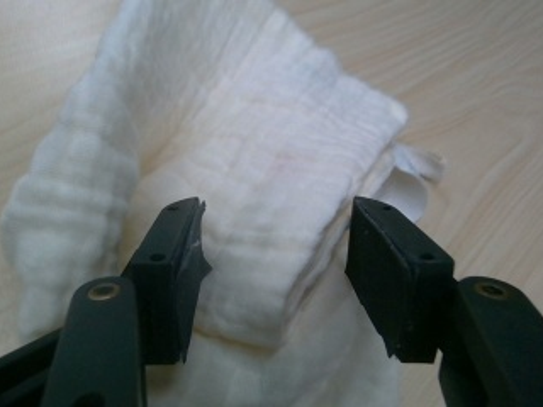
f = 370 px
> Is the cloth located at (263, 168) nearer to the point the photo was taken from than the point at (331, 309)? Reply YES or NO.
NO
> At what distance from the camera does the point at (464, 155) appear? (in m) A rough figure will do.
about 0.20 m
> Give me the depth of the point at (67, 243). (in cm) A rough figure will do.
about 9 cm
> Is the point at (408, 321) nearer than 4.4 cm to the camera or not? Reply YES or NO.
NO
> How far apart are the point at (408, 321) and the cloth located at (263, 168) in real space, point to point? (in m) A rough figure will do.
about 0.07 m
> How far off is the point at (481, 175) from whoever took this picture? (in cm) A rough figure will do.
about 19 cm
